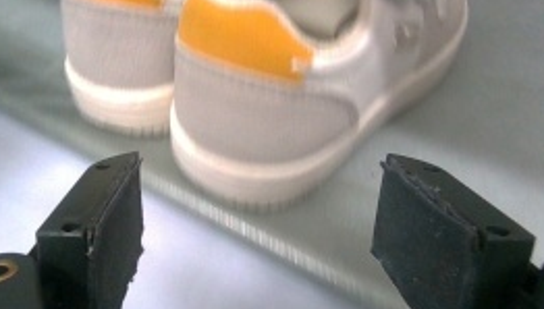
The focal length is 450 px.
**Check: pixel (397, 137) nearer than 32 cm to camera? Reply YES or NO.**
YES.

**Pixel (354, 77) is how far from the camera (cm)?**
13.9

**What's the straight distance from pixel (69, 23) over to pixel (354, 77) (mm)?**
101

